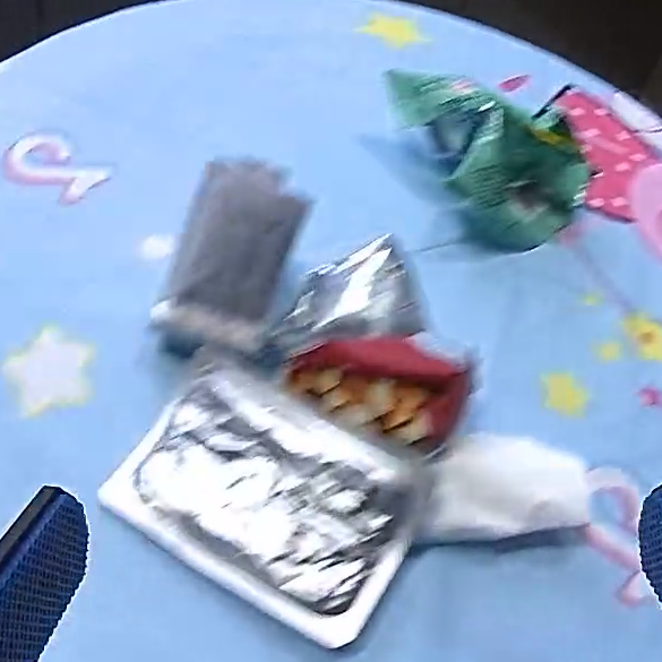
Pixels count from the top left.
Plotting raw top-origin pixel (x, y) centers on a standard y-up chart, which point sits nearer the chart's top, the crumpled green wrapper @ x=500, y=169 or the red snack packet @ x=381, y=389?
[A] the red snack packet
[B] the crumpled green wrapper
A
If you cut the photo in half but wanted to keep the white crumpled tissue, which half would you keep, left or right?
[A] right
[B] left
A
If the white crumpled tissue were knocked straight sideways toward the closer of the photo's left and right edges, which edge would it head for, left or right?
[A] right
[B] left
A
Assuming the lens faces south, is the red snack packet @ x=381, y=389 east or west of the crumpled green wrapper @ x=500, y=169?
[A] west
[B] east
B
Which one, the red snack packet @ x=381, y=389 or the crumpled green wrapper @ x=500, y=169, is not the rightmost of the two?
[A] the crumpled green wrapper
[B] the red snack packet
B
